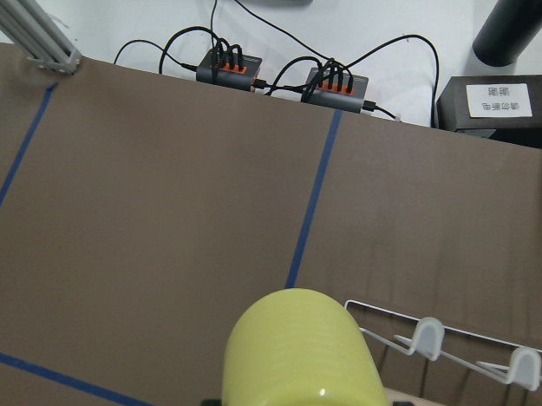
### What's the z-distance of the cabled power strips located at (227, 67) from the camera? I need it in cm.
63.5

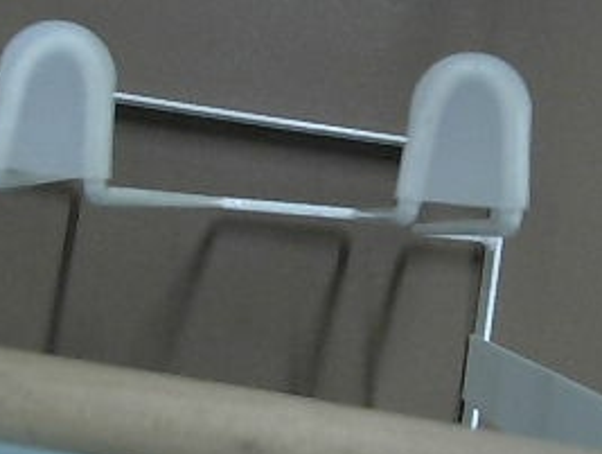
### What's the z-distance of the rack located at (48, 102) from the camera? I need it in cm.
16.5

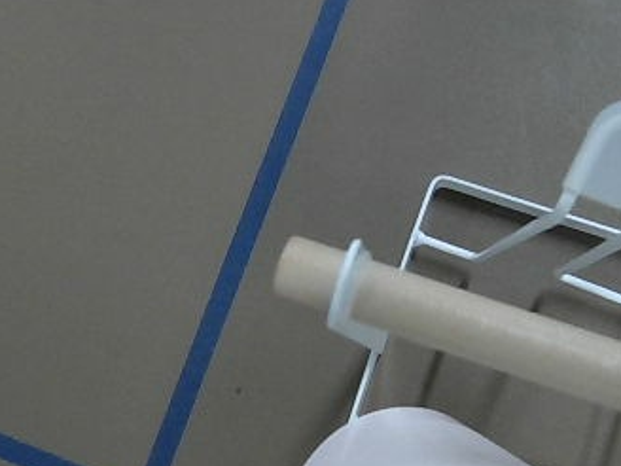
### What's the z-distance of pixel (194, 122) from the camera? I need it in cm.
37.9

